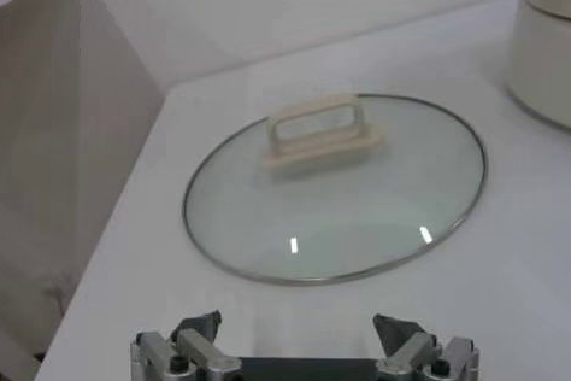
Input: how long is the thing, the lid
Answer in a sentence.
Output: It's 273 millimetres long.
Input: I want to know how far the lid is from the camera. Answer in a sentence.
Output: Its depth is about 350 millimetres.
